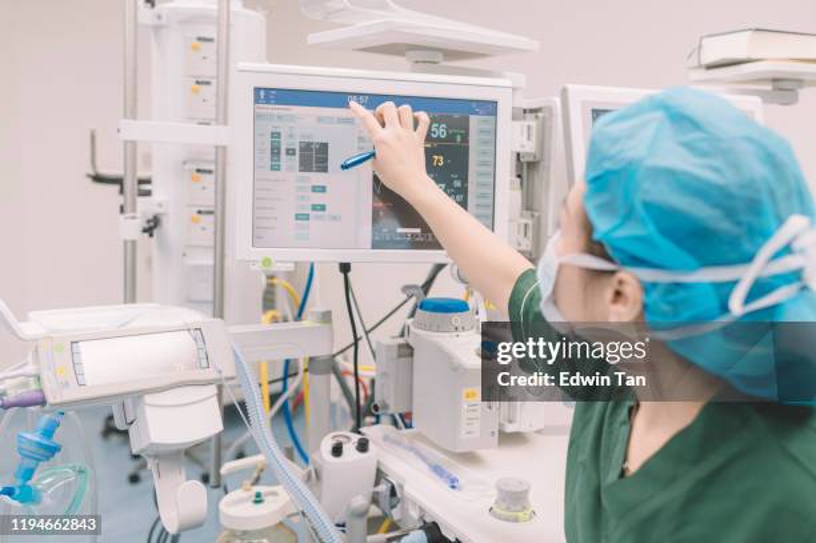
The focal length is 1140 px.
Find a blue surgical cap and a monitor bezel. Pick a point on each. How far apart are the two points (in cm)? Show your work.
Blue surgical cap: at (696, 214), depth ≈ 104.7 cm
Monitor bezel: at (354, 86), depth ≈ 157.6 cm
Difference across the image ≈ 39.5 cm
Depth difference = 157.6 - 104.7 = 52.9 cm
Total distance = √(difference across the image² + depth difference²) = √(39.5² + 52.9²) = 66.0 cm
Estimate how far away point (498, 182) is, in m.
1.659
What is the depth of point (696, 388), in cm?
113.2
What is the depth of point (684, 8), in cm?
212.9
